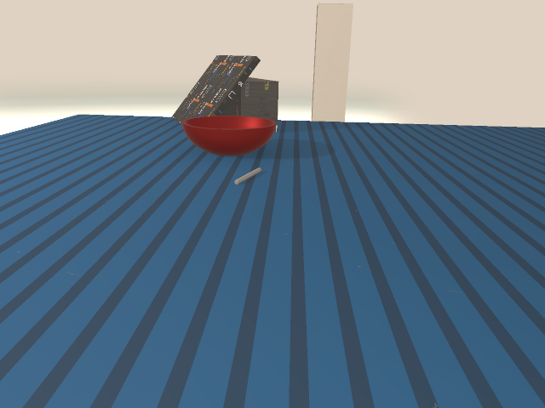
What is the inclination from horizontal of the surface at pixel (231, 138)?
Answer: 69°
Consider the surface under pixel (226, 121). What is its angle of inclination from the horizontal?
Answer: 73°
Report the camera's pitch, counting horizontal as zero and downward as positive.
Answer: 19°
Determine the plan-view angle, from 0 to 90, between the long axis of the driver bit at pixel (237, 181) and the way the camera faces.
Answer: 22°
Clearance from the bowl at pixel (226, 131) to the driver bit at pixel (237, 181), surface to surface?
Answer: 4.0 centimetres
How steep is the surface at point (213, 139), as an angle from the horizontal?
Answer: 63°
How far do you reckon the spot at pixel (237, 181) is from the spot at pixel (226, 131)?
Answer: 7.2 centimetres
